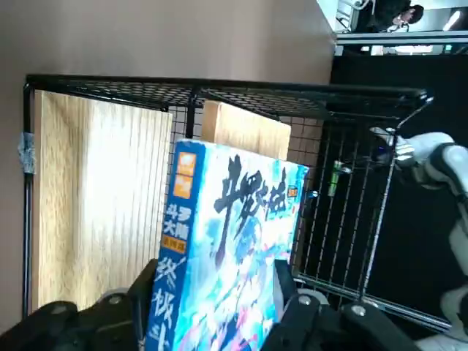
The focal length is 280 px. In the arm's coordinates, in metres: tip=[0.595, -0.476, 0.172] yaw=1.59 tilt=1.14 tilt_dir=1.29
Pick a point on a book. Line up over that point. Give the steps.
Book: pixel (232, 204)
Going straight down, the gripper lands at: (220, 271)
Offset right in the picture ~ 0.003 m
Offset up in the picture ~ 0.041 m
Picture right, in the arm's axes = (cos(yaw), sin(yaw)) = (cos(1.59), sin(1.59)) = (-0.019, 1.000)
Picture up, in the arm's axes = (-sin(yaw), cos(yaw)) = (-1.000, -0.019)
Move = offset right * picture right + offset up * picture up = 0.003 * (-0.019, 1.000) + 0.041 * (-1.000, -0.019) = (-0.041, 0.002) m
Target = tip + move = (0.595, -0.476) + (-0.041, 0.002) = (0.554, -0.474) m
Distance to move = sqrt((-0.041)**2 + 0.002**2) = 0.041 m
Lined up already (within 0.02 m)? 0.041 >= 0.02, so no
